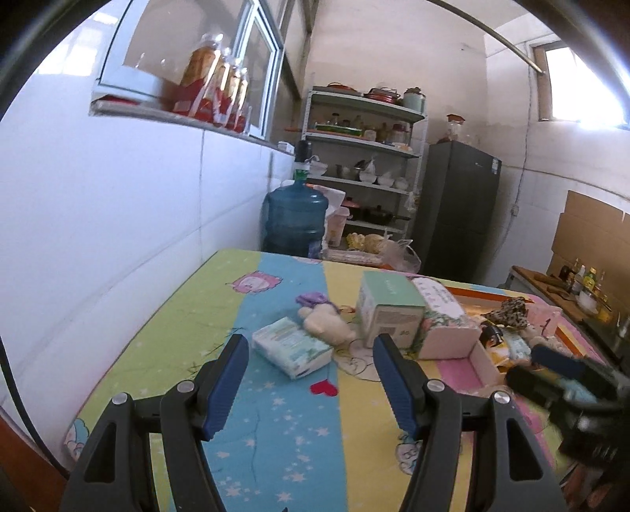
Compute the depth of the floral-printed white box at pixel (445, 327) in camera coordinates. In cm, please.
Approximately 24.7 centimeters.
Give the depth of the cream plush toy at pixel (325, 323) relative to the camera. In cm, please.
26.2 centimeters.
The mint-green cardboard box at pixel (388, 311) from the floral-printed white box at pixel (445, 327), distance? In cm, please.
That's roughly 7.3 centimeters.
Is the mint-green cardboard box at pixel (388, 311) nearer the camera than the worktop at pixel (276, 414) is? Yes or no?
No
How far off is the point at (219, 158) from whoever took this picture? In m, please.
I'd estimate 0.447 meters.
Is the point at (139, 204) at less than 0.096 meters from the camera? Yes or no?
No
